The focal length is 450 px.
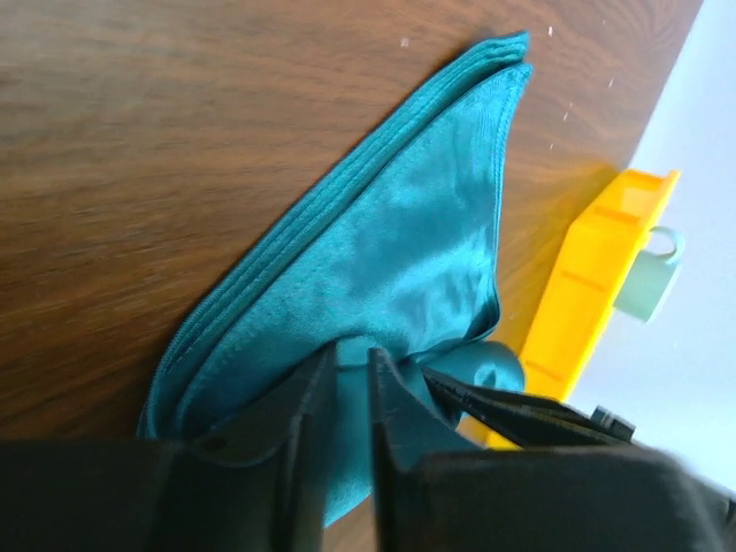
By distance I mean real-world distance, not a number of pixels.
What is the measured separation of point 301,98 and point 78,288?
0.058 metres

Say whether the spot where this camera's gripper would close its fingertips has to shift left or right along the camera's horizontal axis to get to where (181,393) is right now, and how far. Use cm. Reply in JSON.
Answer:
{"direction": "left", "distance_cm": 3.7}

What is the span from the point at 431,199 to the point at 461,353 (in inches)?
4.16

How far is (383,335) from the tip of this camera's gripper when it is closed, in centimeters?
2.2

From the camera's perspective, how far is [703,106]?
0.606m

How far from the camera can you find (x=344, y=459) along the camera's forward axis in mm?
149

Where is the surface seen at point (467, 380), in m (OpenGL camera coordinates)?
(0.047, -0.051, -0.228)

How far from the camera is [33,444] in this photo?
3.4 cm

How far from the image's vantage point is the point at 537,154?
25.3 cm

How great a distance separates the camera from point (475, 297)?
23.6 centimetres

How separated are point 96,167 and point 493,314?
230 mm

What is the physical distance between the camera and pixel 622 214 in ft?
1.414

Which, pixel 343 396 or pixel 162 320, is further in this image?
pixel 343 396

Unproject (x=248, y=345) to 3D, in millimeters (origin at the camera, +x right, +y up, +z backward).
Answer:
(-32, -17, -114)

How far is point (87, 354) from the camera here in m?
0.082

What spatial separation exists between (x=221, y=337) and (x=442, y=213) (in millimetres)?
98

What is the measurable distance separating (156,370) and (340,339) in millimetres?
61

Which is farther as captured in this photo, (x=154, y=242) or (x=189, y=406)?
(x=189, y=406)

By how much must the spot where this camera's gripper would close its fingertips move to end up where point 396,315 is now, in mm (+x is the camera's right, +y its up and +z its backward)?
(16, 11, -23)

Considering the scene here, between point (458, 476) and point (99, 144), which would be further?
point (99, 144)

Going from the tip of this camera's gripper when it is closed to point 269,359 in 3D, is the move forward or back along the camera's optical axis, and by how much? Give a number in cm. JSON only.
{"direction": "back", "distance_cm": 2.7}

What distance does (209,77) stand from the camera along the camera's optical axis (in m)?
0.079

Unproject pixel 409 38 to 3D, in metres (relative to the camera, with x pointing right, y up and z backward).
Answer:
(0.009, 0.064, -0.119)

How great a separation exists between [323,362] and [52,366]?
66 millimetres

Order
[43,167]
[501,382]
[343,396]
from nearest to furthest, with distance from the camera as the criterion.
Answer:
[43,167], [343,396], [501,382]

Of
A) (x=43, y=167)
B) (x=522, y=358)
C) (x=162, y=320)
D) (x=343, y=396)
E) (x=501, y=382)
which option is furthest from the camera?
(x=522, y=358)

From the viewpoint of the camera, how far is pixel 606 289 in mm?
417
